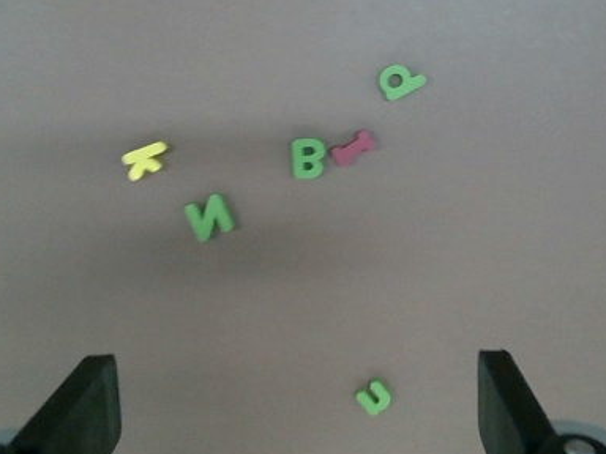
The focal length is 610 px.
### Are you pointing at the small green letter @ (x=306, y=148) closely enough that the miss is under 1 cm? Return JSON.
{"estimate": false}

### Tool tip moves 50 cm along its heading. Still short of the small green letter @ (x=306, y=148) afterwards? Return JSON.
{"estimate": false}

